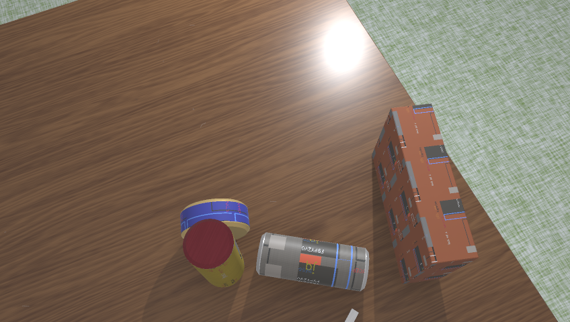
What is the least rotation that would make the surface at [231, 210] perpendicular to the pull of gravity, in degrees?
36 degrees.
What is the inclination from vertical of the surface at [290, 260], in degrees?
71 degrees.
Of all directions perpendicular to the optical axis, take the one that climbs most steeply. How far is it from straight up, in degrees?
66 degrees.
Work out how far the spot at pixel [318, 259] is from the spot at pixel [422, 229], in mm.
131 millimetres.
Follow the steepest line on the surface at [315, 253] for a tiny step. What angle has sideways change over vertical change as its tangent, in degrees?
79 degrees.
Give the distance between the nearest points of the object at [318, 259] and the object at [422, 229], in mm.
41 millimetres.
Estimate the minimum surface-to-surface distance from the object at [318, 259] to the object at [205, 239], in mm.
18 millimetres.
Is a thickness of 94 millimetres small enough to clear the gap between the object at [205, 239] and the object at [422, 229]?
Yes.
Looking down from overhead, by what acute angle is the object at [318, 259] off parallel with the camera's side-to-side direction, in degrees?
9 degrees.
